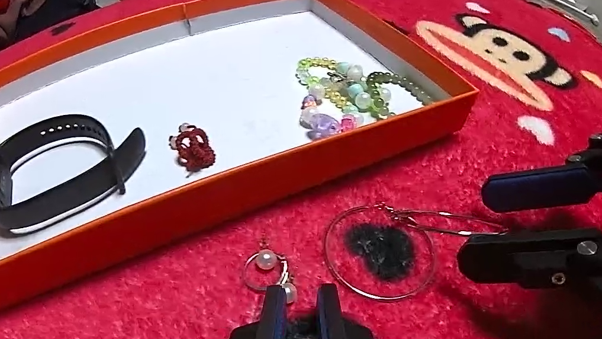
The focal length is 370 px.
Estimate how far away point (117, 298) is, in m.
0.150
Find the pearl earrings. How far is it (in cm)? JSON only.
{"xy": [271, 269], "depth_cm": 16.4}
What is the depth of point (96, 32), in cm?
25.8
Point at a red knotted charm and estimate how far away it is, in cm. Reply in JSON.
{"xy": [194, 150], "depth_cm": 19.1}
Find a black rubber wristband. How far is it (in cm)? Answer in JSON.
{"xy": [58, 173], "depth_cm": 19.4}
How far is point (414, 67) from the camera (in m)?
0.250
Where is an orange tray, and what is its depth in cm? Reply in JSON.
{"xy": [197, 203], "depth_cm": 15.6}
